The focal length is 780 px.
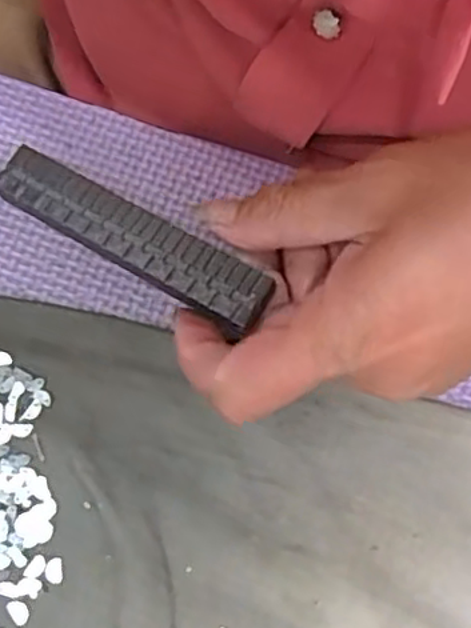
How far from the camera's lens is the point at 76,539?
23.0 centimetres

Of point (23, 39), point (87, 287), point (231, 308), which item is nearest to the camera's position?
point (231, 308)

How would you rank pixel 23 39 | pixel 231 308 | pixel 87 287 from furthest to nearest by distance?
pixel 23 39 → pixel 87 287 → pixel 231 308

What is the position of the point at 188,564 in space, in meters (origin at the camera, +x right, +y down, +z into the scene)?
(-0.014, 0.074, 0.231)

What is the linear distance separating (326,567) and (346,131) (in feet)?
0.46

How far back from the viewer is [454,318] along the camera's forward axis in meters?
0.20

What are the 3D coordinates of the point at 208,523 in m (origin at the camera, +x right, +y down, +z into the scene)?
(-0.008, 0.063, 0.235)

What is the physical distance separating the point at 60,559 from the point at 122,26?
0.753 feet

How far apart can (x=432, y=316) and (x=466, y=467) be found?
2.86 inches

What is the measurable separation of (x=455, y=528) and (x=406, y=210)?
10.3 centimetres

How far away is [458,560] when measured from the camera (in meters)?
0.24

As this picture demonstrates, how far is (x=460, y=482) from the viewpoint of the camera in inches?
9.61

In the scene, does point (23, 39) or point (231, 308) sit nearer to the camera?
point (231, 308)

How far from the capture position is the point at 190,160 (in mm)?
272

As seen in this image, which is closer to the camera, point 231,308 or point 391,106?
point 231,308

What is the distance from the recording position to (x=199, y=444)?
0.24m

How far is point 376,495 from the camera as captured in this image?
24.1 cm

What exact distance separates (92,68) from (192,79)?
8.7 centimetres

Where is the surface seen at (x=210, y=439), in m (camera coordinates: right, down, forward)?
(-0.008, 0.039, 0.241)

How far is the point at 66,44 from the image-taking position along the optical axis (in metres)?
0.38

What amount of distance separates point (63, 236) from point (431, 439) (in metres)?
0.14

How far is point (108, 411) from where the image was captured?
0.791 feet

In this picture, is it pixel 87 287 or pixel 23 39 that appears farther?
pixel 23 39
